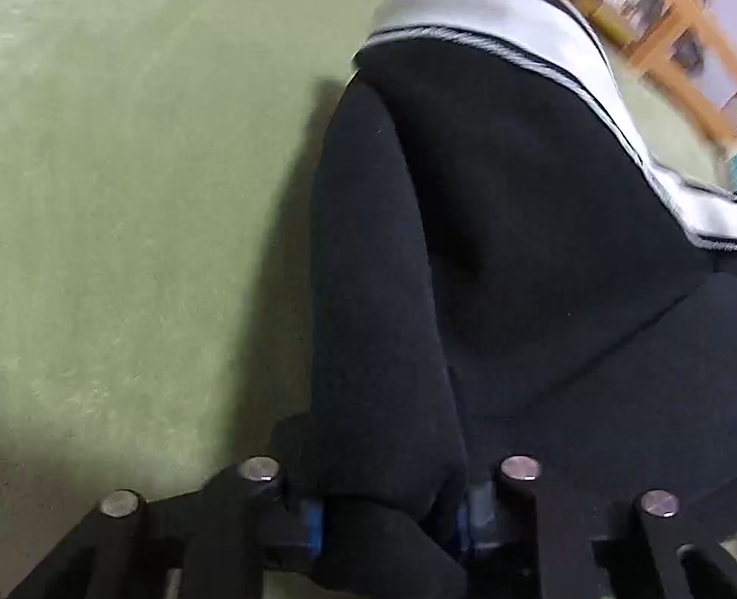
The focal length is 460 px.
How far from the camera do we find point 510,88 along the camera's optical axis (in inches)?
6.48

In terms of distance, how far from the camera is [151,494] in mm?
118

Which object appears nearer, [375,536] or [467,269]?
[375,536]

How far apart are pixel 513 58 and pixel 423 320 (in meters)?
0.123

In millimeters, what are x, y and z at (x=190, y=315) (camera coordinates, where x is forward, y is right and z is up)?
(154, -62, -6)

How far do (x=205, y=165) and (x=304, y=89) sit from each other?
94 millimetres

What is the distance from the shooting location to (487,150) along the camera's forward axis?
162 mm

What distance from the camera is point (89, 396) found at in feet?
0.403

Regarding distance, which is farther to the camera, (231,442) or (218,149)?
(218,149)

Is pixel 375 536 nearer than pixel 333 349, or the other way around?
pixel 375 536

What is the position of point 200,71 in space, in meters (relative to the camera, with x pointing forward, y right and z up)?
(0.217, -0.092, 0.121)

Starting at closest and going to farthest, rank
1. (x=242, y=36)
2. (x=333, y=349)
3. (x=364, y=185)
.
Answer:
1. (x=333, y=349)
2. (x=364, y=185)
3. (x=242, y=36)

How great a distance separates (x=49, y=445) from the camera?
109 millimetres

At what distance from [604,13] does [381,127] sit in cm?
164.6

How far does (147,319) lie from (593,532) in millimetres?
142

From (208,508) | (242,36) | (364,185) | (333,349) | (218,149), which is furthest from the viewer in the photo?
(242,36)

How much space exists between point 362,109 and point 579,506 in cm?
15.0

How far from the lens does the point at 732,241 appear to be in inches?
8.78

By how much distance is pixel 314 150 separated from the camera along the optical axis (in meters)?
0.226

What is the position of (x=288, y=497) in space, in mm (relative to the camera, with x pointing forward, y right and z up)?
(86, -16, -40)

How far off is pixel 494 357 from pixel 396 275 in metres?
0.063

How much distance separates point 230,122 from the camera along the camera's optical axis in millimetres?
208

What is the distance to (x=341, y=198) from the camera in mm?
138
